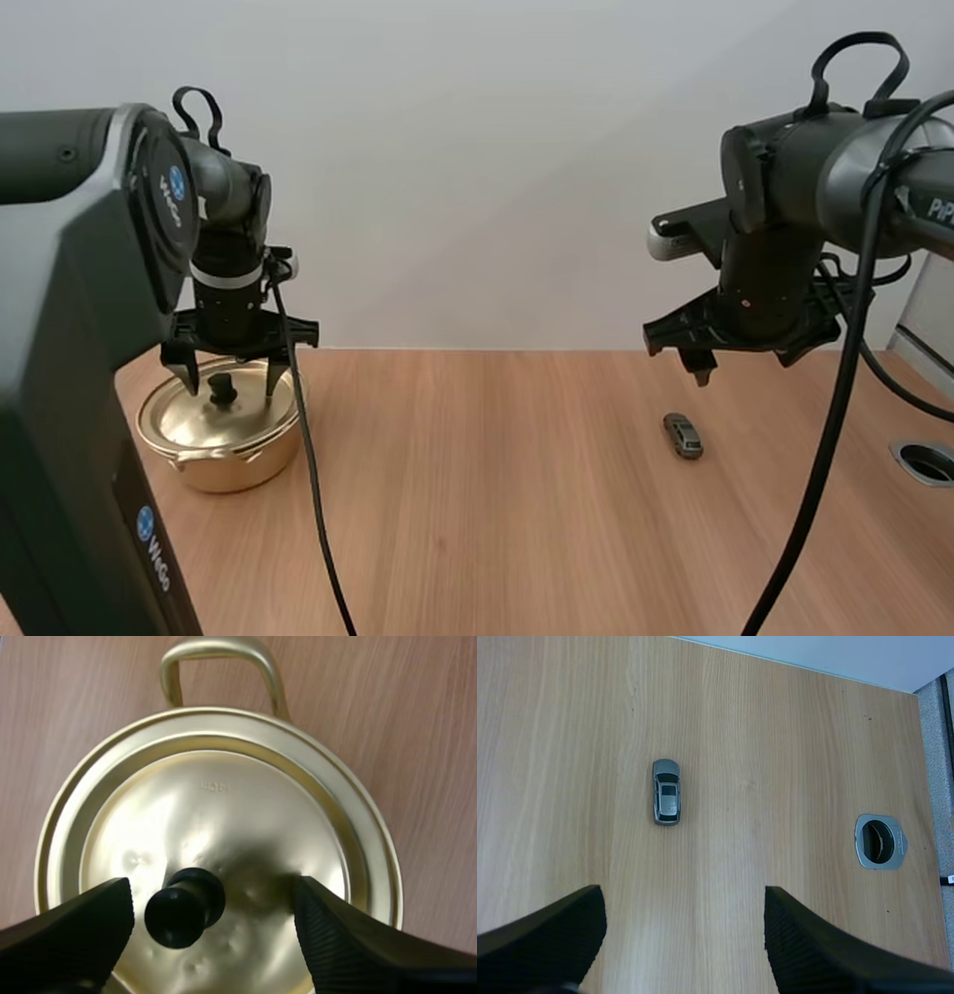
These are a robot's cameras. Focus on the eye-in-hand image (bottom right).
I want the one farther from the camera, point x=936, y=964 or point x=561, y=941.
point x=936, y=964

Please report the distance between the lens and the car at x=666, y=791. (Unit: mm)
277

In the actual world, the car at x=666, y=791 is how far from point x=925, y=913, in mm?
364

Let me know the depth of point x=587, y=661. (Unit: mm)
296

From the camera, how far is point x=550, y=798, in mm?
267

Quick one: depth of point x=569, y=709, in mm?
284

